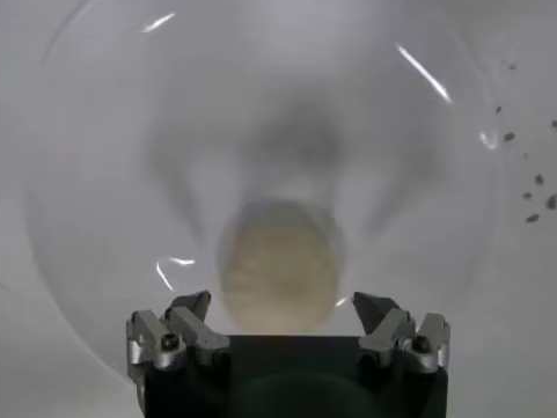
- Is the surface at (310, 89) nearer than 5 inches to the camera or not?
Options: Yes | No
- No
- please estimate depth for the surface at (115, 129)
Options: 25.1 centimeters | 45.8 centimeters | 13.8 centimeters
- 25.1 centimeters
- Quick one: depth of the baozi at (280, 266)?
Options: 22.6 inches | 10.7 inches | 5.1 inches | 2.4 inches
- 10.7 inches
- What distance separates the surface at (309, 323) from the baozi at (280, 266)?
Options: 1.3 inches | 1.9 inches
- 1.9 inches
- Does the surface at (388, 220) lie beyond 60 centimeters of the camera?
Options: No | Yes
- No
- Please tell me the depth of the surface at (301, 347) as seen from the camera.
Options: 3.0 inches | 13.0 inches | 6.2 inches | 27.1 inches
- 6.2 inches
